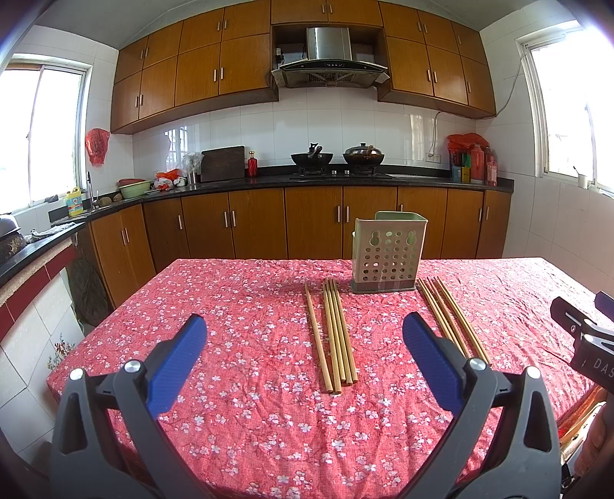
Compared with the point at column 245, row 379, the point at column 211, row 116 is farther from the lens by 158 centimetres.
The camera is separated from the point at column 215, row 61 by 132 centimetres.
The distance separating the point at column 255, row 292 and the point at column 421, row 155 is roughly 212 centimetres.
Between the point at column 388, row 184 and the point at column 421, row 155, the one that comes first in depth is the point at column 388, row 184.
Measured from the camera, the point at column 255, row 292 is 45 centimetres away.
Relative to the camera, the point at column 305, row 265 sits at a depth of 57 centimetres.
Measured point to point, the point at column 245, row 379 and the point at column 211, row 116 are 226 centimetres apart.
